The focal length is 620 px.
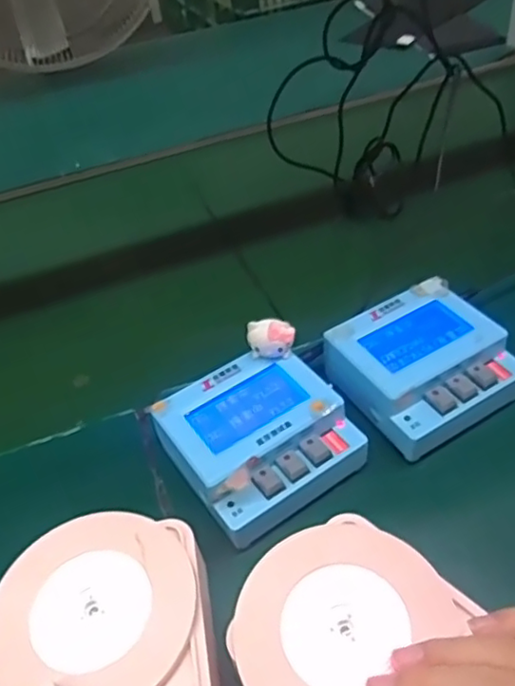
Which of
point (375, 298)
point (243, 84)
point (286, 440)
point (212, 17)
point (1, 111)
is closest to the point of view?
point (286, 440)

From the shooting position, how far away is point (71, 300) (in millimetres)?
678

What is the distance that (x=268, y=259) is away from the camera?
2.020 ft

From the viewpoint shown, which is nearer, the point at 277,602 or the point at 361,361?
the point at 277,602

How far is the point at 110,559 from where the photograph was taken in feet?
1.064

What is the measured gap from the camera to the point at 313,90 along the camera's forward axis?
0.793m

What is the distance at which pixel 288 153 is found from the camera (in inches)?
26.12

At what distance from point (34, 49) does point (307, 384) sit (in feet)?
3.147

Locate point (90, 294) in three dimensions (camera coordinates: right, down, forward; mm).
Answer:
(-181, -53, 676)

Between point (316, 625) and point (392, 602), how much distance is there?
0.037 metres

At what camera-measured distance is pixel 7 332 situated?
66.2 cm

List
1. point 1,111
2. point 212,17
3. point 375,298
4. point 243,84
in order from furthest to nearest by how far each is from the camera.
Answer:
point 212,17, point 1,111, point 243,84, point 375,298

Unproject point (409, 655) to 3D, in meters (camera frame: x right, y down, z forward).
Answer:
(0.064, 0.132, 0.262)

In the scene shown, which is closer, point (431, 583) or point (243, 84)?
point (431, 583)

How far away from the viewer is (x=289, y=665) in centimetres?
27.8

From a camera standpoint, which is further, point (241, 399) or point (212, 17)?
point (212, 17)

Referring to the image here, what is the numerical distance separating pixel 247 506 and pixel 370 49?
1.210 ft

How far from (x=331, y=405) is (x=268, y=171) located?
14.16 inches

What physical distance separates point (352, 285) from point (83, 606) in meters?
0.406

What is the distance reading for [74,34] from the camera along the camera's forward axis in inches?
41.11

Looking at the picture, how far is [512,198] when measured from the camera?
1.977 ft

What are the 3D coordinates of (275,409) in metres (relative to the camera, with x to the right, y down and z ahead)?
(0.011, 0.042, 0.389)

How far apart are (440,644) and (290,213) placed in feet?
1.501
